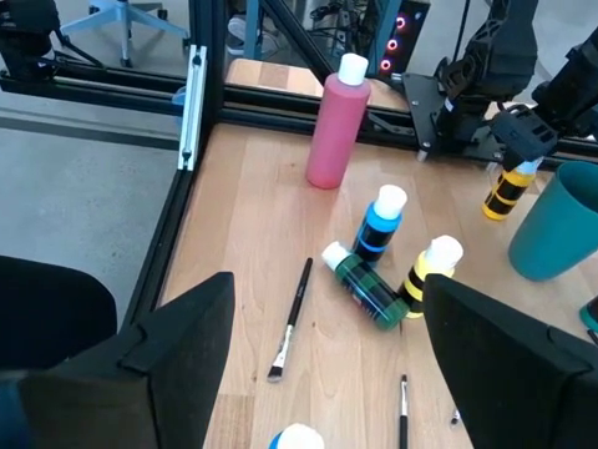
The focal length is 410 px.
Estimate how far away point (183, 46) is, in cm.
236.8
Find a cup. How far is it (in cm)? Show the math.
Position in the image: (566, 225)
Edge pixels: (547, 185), (592, 253)
Size in the image = sqrt((592 - 547)^2 + (253 - 185)^2) = 82 px
Real size ≈ 8.2 cm
Distance from the camera = focal length * real size / size in the image = 410 * 8.2 / 82 = 41.0 cm
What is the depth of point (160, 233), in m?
0.432
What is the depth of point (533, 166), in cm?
45.7
